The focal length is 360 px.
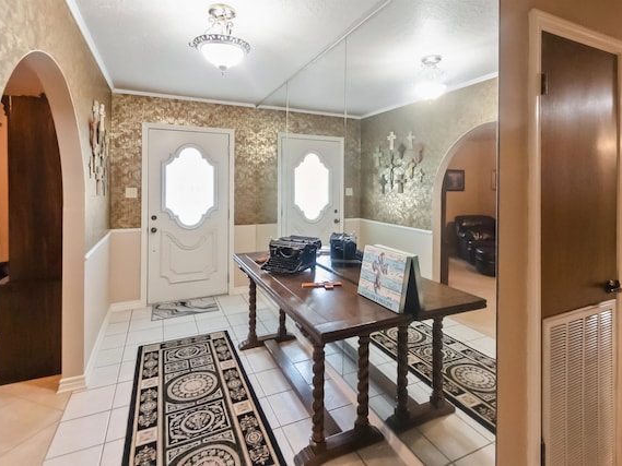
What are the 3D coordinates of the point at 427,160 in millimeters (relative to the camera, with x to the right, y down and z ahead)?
(636, -391, 1931)

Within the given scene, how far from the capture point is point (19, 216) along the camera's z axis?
8.70 feet

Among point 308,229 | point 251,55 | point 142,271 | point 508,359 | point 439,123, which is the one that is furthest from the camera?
point 142,271

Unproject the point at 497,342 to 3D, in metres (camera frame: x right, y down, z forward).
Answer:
(0.73, 0.43, 1.38)

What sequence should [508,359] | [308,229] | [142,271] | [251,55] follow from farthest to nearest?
[142,271], [308,229], [251,55], [508,359]

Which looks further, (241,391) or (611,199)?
(241,391)

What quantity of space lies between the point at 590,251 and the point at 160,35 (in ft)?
9.56

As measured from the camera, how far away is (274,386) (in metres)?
2.51

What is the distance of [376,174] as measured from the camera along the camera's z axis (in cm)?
241

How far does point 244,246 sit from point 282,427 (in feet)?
9.24

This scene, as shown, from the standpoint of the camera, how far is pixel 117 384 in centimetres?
258

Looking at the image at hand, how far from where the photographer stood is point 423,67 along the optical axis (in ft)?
7.67

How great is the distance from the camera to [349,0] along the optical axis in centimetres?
209

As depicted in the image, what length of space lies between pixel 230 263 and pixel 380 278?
316cm

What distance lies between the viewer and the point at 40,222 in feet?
8.86

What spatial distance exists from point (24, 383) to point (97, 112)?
6.76 feet

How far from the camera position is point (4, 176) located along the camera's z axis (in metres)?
4.43

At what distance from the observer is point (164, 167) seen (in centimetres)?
423

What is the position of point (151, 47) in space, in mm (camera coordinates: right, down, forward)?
(-1217, -1423, 2816)

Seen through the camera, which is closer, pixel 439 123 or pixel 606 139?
pixel 606 139

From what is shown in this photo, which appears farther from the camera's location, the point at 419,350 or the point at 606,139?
the point at 419,350

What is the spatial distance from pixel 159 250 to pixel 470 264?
3.62 m

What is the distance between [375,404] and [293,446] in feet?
1.74
